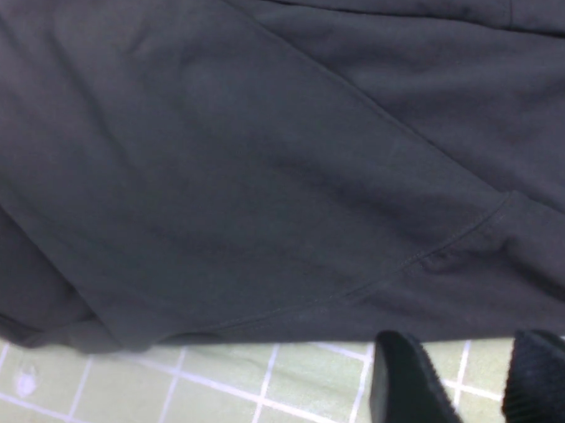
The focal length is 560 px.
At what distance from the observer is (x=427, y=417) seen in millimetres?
82

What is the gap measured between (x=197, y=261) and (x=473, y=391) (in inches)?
6.48

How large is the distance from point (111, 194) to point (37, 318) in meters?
0.082

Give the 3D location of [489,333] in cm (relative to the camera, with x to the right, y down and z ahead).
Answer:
(11.2, 6.6, 31.0)

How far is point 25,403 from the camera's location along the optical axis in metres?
0.307

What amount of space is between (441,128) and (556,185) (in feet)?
0.229

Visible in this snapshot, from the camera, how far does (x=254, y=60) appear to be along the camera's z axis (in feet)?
1.119

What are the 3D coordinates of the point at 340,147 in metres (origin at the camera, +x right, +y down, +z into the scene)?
(0.034, -0.037, 0.331)

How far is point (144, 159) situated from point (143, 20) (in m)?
0.088

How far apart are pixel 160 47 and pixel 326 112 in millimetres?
108

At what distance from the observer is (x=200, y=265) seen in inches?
12.53

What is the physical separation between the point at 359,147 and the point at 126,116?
13.9 centimetres

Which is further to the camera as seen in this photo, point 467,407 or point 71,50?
point 71,50

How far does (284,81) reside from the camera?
0.339m

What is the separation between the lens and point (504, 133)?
1.091 feet

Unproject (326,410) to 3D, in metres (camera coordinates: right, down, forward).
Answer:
(0.024, 0.107, 0.302)

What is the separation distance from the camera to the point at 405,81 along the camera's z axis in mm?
338

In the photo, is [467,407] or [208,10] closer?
[467,407]

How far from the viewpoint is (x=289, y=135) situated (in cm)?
33.1

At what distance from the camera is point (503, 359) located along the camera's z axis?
0.308m
